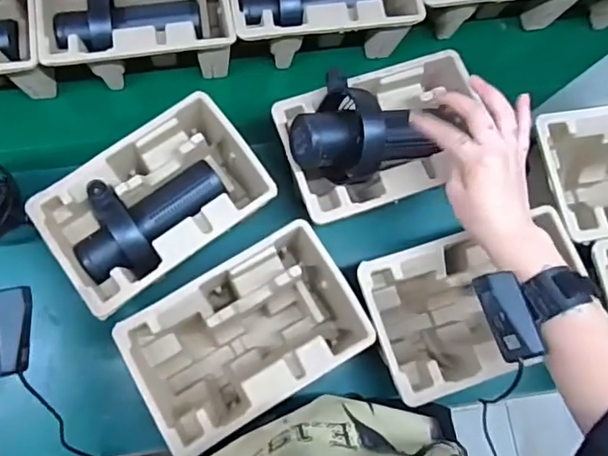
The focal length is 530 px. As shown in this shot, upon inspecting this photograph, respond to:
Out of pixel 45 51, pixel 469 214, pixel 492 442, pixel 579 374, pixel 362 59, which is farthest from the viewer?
pixel 362 59

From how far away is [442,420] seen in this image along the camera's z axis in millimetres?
653

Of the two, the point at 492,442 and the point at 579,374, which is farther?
the point at 492,442

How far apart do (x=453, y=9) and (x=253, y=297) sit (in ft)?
1.44

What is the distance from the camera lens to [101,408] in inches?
25.16

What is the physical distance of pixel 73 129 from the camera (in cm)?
66.8

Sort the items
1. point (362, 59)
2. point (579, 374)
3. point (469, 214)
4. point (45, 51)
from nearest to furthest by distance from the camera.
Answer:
1. point (579, 374)
2. point (469, 214)
3. point (45, 51)
4. point (362, 59)

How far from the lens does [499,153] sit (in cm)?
48.2

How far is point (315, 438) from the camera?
36.3 centimetres

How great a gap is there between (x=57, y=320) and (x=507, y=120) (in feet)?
1.76

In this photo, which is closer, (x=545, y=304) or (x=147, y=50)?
(x=545, y=304)

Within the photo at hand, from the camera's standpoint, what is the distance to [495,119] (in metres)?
0.50

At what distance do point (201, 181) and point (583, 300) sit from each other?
378 millimetres

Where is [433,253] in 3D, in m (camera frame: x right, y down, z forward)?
(0.132, 0.025, 0.563)

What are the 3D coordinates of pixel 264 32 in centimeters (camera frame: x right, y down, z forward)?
(-4.5, -22.5, 59.3)

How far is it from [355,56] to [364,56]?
0.01m

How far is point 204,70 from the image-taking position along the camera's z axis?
2.207ft

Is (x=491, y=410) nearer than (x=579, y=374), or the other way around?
(x=579, y=374)

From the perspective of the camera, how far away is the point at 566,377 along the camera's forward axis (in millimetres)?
449

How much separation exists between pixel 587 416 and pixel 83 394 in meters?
0.52

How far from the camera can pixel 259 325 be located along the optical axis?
2.049ft

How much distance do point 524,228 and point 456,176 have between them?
7.4 cm

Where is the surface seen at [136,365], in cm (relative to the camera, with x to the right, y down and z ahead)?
(-16.2, 13.2, 50.2)
